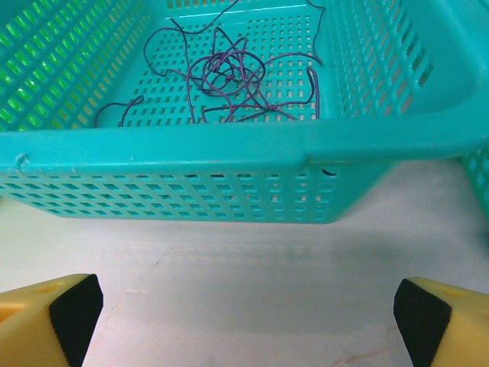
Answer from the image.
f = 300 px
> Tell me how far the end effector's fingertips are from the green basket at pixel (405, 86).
About 4.1in.
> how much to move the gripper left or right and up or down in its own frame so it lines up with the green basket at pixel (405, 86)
2.6in to the right, then 2.1in up.
